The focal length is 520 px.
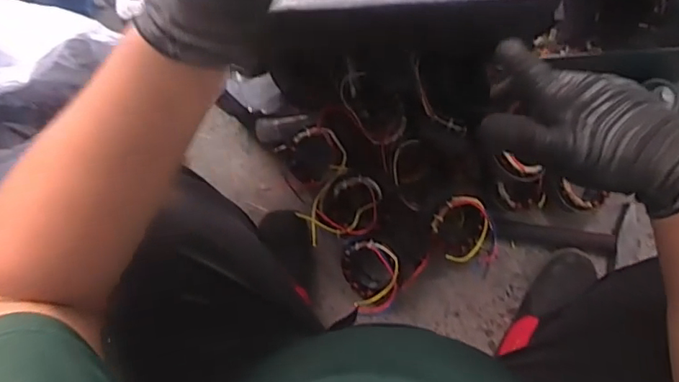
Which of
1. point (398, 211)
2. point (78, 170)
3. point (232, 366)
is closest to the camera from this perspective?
point (78, 170)

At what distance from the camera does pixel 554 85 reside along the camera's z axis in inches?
15.48

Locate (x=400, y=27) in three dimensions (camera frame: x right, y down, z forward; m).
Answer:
(0.097, -0.259, 0.835)

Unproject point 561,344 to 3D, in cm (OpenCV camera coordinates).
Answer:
(23.4, 16.1, 54.0)

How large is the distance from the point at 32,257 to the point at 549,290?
0.772 meters

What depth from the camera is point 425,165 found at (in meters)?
0.870

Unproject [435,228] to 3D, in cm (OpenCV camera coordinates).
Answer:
(15.1, 5.9, 81.7)

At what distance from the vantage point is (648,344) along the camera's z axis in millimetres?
476

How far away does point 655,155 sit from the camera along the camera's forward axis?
0.348 metres

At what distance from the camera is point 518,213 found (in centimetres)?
90.1

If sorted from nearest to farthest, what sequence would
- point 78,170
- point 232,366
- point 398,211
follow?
point 78,170, point 232,366, point 398,211

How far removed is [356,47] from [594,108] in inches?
22.00

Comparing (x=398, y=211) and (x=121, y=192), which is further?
(x=398, y=211)

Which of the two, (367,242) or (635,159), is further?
(367,242)

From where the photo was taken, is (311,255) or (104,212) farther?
(311,255)

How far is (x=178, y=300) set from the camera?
47.4cm

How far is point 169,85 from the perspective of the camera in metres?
0.333

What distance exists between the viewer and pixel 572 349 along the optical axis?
53.1cm

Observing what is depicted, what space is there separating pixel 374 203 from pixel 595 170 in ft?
1.559

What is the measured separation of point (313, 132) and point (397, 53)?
18.9 centimetres

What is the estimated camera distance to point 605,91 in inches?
15.01

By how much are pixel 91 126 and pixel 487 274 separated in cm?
75.0

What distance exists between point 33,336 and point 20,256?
5.4 cm
